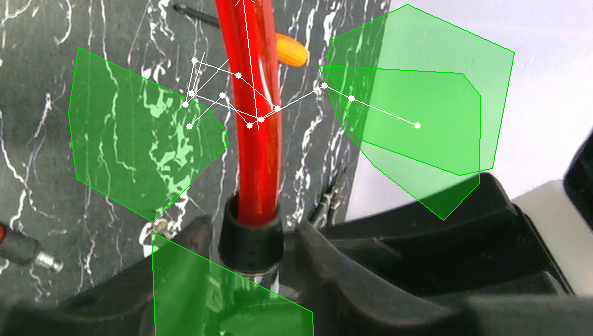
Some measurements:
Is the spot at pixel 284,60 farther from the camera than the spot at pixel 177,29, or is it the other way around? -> the spot at pixel 284,60
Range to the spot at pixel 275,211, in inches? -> ~5.1 in
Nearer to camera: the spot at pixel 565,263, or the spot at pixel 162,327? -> the spot at pixel 162,327
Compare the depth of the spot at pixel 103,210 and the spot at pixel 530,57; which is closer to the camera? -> the spot at pixel 103,210
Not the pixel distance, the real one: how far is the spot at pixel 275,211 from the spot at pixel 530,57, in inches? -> ~27.4 in
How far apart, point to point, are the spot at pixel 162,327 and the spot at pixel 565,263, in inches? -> ~6.1 in
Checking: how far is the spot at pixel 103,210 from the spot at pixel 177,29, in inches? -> ~6.0 in
